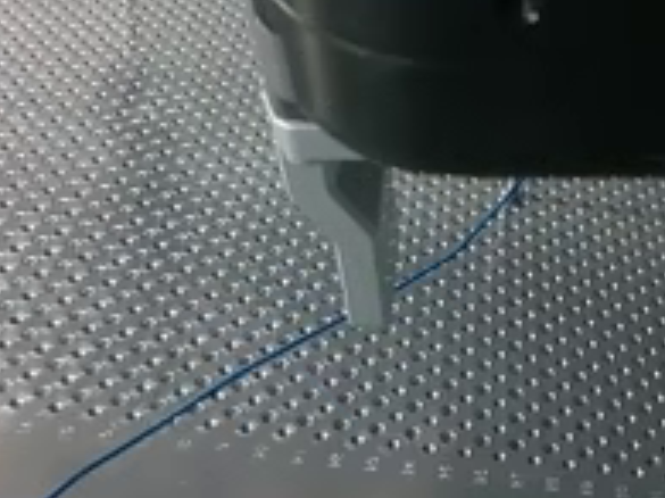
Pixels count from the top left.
In camera coordinates, pixel 509,305 has a depth of 675 millimeters.
The camera is separated from pixel 202,376 by 611 millimeters.
From the camera's viewpoint, the farther of pixel 588,322 and pixel 202,15 is pixel 202,15.
Straight-line distance, pixel 550,346 to pixel 202,15: 457 millimeters.
Seen from the camera, pixel 496,260 lies at a depth of 708 millimeters.
The distance from the camera to pixel 155,175 is 748 millimeters.
